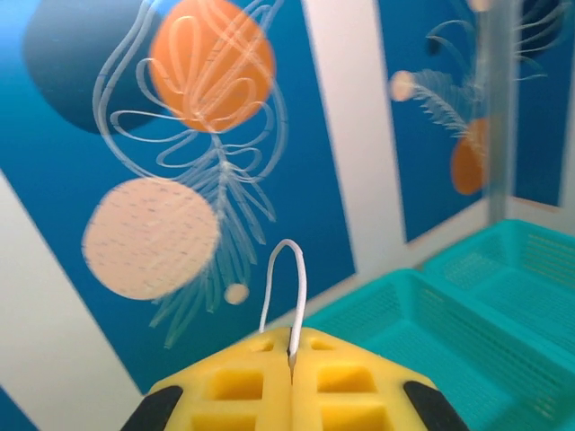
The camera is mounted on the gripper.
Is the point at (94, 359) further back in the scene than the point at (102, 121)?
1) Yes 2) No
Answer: 1
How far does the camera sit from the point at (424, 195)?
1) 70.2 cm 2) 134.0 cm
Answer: 1
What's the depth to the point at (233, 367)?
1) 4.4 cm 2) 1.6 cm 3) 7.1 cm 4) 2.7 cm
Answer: 3
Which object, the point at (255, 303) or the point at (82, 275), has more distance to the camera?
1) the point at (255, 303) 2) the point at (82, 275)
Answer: 1
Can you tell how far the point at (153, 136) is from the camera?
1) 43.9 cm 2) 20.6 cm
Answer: 1
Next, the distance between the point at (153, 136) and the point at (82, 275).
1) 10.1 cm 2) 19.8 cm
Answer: 2
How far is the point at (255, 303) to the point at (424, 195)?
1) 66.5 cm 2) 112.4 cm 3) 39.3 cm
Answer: 3
